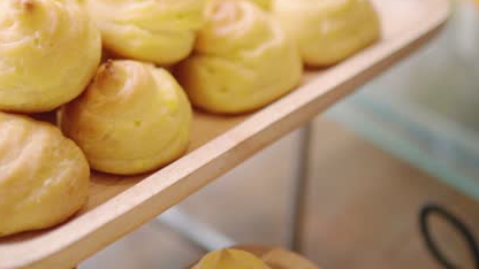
Query: How long would a straight line from the golden brown pastry at x=6, y=175 to the metal rod at x=301, y=187 be?
[A] 42.4 cm [B] 22.4 cm [C] 11.9 cm [D] 6.3 cm
Result: B
Query: Which has the larger distance to the camera, the metal rod at x=301, y=187 or the golden brown pastry at x=6, y=175?
[A] the metal rod [B] the golden brown pastry
Result: A
Query: For this image, determine the depth of the spot at x=321, y=28.
[A] 48.0 cm [B] 12.1 cm [C] 24.1 cm [D] 6.1 cm
Result: A
Query: What's the distance between the spot at x=222, y=152 and the spot at x=321, y=28?
[A] 14.9 cm [B] 27.7 cm [C] 51.3 cm [D] 8.0 cm
Result: D
